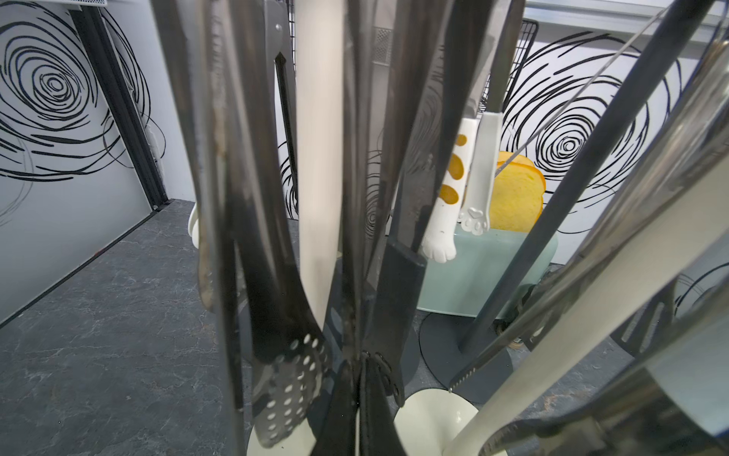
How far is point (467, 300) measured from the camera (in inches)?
15.98

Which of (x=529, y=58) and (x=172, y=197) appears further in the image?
(x=172, y=197)

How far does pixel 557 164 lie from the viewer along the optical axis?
20.00 inches

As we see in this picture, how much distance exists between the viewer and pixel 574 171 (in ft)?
0.73

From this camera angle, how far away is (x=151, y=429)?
0.939 ft

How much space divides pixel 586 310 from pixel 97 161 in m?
0.76

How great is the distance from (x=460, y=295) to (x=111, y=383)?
483 millimetres

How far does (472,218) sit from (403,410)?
24.7 cm

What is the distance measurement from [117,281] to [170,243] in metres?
0.10

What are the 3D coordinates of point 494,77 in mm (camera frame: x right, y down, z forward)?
(92, -93, 170)

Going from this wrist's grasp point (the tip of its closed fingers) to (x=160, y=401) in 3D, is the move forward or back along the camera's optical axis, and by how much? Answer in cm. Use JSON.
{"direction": "forward", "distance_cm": 21.2}

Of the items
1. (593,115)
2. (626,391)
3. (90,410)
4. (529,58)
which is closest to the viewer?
(626,391)

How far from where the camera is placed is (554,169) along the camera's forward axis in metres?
0.51

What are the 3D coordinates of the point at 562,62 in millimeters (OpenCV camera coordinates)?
(340, -253, 421)

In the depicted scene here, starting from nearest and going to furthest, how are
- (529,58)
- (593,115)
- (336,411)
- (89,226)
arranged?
1. (336,411)
2. (529,58)
3. (593,115)
4. (89,226)

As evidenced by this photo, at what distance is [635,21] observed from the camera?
0.36 metres

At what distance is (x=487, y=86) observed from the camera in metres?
0.17

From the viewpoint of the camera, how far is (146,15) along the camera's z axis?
469 mm

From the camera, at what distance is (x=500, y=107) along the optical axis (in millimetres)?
178

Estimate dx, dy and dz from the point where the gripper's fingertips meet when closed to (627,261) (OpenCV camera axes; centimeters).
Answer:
(12.9, -3.5, 2.7)

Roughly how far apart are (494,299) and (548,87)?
14.52 inches

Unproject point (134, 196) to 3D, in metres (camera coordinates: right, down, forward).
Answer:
(-0.521, -0.066, 0.596)

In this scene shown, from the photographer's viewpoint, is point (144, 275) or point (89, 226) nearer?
point (144, 275)

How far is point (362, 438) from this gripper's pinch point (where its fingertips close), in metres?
0.03

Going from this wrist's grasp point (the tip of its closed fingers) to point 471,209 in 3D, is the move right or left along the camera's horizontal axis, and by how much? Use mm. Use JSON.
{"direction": "right", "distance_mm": 102}

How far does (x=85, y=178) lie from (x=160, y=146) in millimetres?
153

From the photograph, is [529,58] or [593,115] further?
[593,115]
